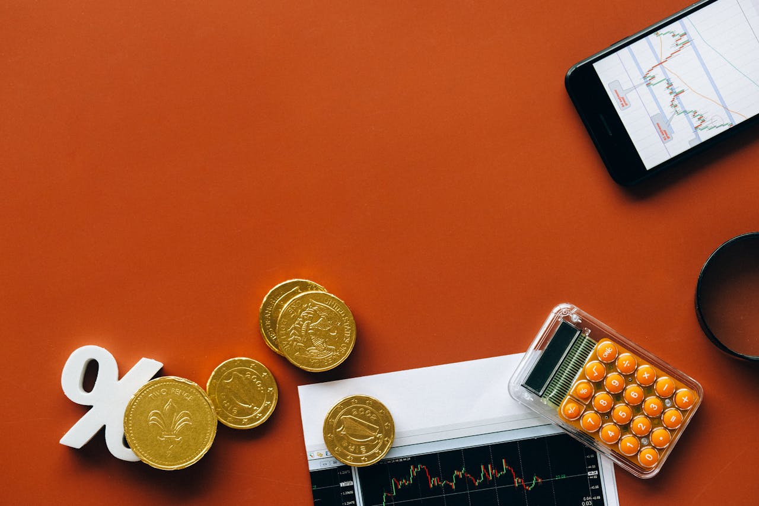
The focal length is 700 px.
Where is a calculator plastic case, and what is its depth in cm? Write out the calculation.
Location: (596, 389)
Edge pixels: (531, 345), (678, 436)
Apparent span = √((678 - 531)² + (436 - 345)²) = 173 px
True span ≈ 9.3 cm
Distance = focal length × true span / apparent span = 700 × 9.3 / 173 = 37.6 cm
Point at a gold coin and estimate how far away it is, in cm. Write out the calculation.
Location: (170, 422)
Edge pixels: (168, 376), (171, 470)
Apparent span = √((171 - 168)² + (470 - 376)²) = 94 px
True span ≈ 5.0 cm
Distance = focal length × true span / apparent span = 700 × 5.0 / 94 = 37.2 cm
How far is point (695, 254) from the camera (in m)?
0.385
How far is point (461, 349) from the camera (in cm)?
38.7
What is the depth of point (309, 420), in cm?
38.8
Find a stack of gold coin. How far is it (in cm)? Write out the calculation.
Location: (308, 325)
Edge pixels: (266, 295), (349, 354)
Apparent span = √((349 - 266)² + (354 - 295)²) = 102 px
True span ≈ 5.4 cm
Distance = focal length × true span / apparent span = 700 × 5.4 / 102 = 37.1 cm
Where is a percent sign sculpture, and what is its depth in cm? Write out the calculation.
Location: (103, 397)
Edge pixels: (106, 349), (111, 452)
Apparent span = √((111 - 106)² + (452 - 349)²) = 103 px
True span ≈ 5.6 cm
Distance = focal length × true span / apparent span = 700 × 5.6 / 103 = 38.1 cm
